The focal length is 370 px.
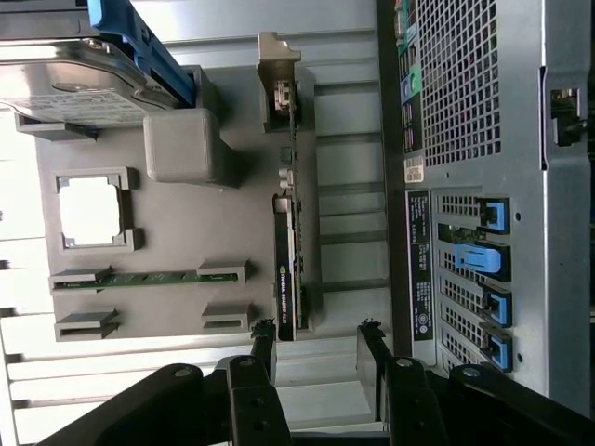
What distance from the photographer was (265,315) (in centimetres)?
29.6

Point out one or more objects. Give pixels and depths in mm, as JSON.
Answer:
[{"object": "gpu", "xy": [288, 268], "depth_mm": 219}, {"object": "bracket", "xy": [276, 56], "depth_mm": 165}]

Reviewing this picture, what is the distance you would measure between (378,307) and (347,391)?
79 mm

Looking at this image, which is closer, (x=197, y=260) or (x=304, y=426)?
(x=197, y=260)

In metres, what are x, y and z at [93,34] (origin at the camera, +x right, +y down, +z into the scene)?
(-0.075, -0.071, 0.133)

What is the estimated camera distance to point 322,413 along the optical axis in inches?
12.39

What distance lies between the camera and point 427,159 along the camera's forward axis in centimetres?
23.6

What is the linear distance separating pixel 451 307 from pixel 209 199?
7.79 inches

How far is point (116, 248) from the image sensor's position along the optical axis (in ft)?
0.915

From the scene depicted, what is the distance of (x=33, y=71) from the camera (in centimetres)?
15.1

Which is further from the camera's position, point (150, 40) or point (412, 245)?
point (412, 245)

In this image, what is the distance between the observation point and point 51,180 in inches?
10.75

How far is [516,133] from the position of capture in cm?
14.2

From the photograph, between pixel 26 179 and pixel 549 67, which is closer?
pixel 549 67

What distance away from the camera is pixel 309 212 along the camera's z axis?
0.956 feet

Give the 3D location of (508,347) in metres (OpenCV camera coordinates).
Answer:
(0.091, 0.052, 0.157)

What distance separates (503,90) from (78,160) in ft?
0.942

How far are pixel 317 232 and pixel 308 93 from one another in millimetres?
109
